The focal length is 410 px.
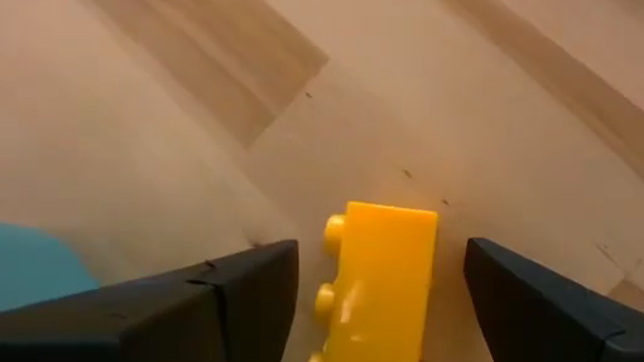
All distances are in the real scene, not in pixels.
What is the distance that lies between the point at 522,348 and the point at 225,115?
0.332 feet

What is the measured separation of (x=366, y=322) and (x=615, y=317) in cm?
4.8

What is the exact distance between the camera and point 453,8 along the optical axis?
0.376 ft

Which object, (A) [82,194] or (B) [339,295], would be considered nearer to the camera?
(B) [339,295]

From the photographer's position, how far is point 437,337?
0.351ft

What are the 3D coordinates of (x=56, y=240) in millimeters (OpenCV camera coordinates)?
(-84, 19, 133)

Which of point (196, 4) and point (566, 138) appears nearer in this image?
point (566, 138)

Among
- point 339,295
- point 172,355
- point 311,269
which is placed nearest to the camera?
point 172,355

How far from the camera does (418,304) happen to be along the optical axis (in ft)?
0.298

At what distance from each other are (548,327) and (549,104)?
6.4 centimetres

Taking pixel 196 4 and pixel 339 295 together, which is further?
pixel 196 4

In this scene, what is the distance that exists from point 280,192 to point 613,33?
10.0 cm

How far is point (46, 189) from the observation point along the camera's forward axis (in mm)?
143

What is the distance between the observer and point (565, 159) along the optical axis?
103 mm

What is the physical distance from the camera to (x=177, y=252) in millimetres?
128

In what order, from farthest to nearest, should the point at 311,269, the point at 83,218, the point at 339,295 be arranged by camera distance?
the point at 83,218, the point at 311,269, the point at 339,295

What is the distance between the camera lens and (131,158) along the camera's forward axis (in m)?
0.136

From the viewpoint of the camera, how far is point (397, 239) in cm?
9.2

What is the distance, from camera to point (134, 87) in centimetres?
13.8

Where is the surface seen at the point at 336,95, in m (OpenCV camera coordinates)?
(0.004, -0.025, 0.121)

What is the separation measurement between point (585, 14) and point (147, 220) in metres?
0.141

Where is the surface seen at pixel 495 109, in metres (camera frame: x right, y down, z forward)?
(0.047, -0.020, 0.109)

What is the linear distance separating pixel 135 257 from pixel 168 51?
0.067m
